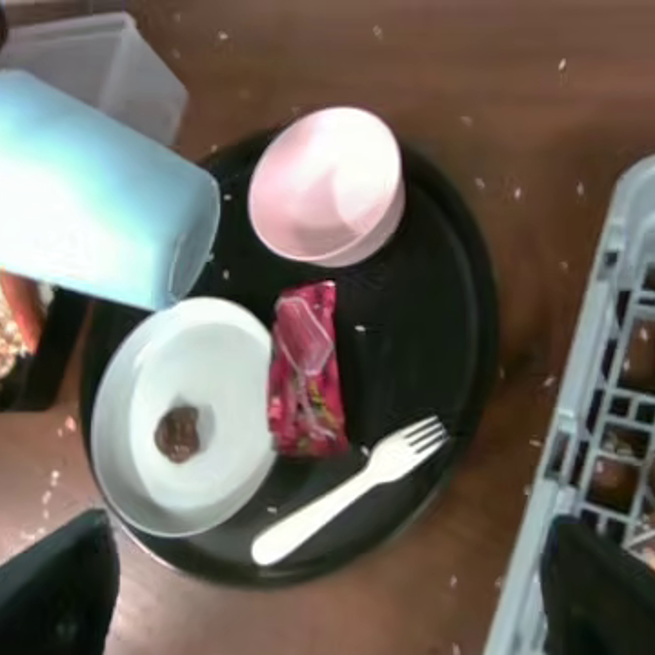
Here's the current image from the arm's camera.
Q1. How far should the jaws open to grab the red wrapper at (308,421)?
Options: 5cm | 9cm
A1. 5cm

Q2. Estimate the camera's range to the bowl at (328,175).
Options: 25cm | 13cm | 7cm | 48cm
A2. 48cm

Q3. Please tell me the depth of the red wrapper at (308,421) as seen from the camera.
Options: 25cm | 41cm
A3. 41cm

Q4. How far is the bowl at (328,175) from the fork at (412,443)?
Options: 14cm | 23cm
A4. 23cm

